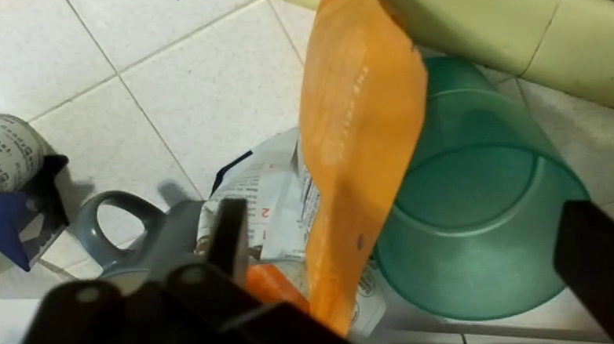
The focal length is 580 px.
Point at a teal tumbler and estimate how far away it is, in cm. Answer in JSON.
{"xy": [467, 239], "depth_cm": 29.1}
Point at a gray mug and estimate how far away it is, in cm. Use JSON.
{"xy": [133, 265], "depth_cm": 31.3}
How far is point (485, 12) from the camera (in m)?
0.319
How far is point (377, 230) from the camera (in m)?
0.186
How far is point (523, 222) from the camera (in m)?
0.287
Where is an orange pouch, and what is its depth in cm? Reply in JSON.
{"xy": [367, 74], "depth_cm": 19.1}
